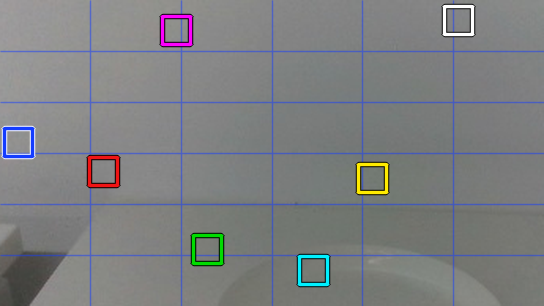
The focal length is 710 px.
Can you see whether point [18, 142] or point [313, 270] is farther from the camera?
point [18, 142]
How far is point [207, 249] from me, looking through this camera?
58.6 centimetres
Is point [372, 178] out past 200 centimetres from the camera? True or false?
false
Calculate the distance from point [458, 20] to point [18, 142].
39.8 centimetres
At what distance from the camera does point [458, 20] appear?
58.5 centimetres
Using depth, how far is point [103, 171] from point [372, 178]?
24.4 centimetres
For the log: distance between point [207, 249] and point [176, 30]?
18.3 centimetres
